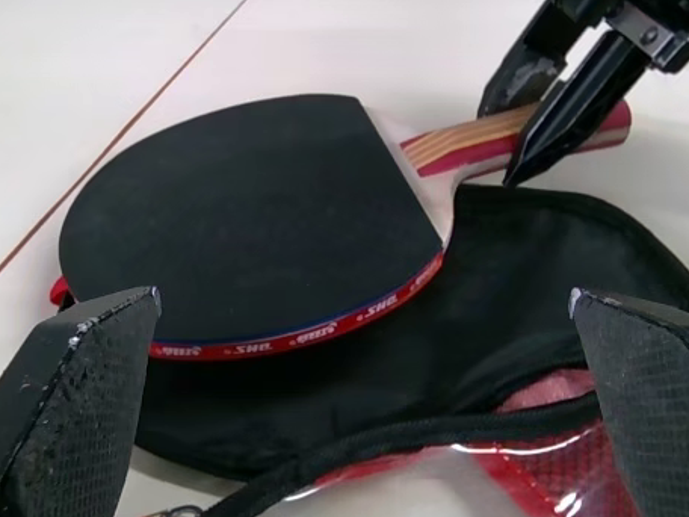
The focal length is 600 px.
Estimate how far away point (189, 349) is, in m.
0.20
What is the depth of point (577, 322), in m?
0.10
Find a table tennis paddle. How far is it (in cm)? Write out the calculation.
Location: (284, 219)
Edges: (59, 256), (451, 200)
Span in the image = sqrt((451 - 59)^2 + (256 - 200)^2) = 396 px
Physical span: about 16.1 cm
Depth = focal length * physical span / span in the image = 600 * 16.1 / 396 = 24.4 cm
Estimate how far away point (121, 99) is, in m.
0.37
